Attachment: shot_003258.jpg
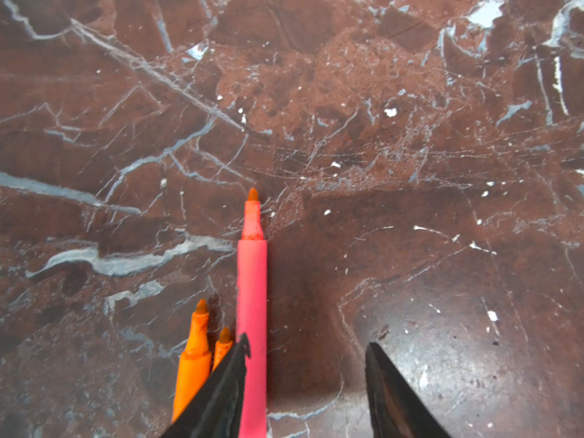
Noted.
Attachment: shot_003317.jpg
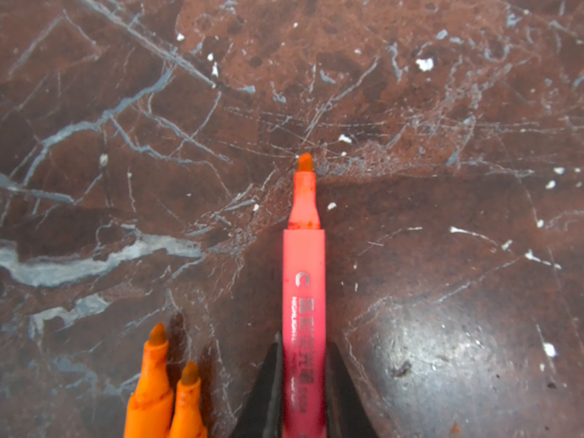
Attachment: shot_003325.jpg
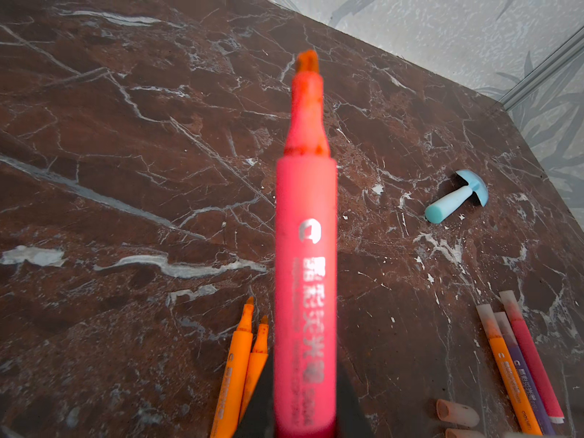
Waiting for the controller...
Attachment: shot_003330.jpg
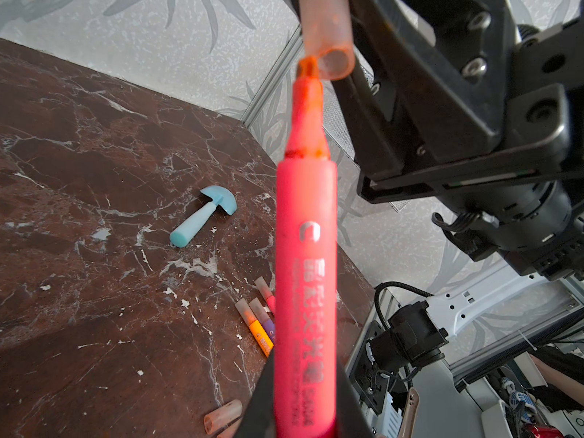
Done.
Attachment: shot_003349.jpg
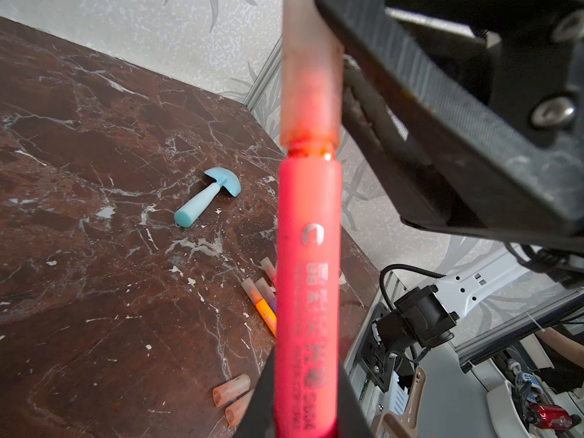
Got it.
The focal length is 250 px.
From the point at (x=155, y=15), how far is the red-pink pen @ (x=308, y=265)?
28.4 inches

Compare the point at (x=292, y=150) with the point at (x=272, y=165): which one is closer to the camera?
the point at (x=292, y=150)

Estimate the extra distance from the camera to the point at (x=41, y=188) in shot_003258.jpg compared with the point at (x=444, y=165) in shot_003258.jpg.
1.2 inches

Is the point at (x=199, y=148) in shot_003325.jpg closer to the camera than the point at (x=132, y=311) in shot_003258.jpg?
no

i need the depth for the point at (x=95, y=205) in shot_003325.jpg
8.1 inches

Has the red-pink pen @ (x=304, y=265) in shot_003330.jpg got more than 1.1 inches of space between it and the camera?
yes

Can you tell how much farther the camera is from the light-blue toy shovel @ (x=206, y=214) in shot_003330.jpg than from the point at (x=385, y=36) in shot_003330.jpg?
13.3 inches

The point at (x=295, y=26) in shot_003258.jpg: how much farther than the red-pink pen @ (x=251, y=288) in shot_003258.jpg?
0.9 inches

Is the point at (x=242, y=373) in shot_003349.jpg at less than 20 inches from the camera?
yes

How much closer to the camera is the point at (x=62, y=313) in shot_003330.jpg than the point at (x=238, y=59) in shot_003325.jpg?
4.4 inches

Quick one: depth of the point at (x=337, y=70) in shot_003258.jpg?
5.7 inches

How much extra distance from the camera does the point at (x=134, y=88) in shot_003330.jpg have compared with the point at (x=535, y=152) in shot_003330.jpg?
19.1 inches

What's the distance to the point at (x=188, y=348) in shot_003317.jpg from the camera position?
4.1 inches

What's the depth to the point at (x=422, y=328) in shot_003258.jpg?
4.9 inches

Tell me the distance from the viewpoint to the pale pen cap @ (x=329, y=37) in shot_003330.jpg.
2.8 inches

